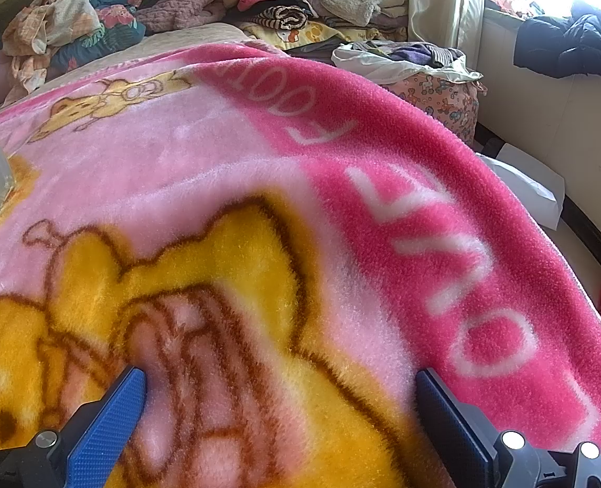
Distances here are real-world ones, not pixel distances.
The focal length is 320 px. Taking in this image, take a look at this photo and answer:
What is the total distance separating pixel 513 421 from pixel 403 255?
73 mm

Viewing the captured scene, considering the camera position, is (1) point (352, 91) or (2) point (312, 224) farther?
(1) point (352, 91)

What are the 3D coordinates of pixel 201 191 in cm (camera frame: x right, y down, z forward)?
(-4.5, -2.5, 14.1)

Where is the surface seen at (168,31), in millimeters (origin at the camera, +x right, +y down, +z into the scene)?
(-544, -949, 1090)

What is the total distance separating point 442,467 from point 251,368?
6.5 centimetres

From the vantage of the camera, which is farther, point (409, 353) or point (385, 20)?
point (385, 20)

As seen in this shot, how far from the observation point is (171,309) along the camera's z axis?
0.107 meters

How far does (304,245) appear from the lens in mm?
122

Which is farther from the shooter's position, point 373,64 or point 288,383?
point 373,64

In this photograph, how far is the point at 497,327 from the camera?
0.101 metres

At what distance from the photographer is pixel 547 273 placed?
111 millimetres

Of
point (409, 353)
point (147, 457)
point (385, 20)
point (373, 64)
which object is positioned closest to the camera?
point (147, 457)

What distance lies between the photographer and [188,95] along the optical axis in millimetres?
271

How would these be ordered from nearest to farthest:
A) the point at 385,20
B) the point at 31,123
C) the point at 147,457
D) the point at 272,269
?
the point at 147,457 → the point at 272,269 → the point at 31,123 → the point at 385,20

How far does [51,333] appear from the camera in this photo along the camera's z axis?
9.4cm

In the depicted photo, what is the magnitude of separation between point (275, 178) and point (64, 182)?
0.482 feet

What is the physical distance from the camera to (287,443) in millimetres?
71

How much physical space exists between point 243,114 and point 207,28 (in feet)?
3.459

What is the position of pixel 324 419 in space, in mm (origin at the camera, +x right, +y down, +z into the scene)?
(7, 47, 77)

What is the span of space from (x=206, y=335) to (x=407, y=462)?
7.4cm

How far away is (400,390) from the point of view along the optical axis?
8.4 centimetres

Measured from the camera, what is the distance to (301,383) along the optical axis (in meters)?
0.084

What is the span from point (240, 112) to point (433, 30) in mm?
1441
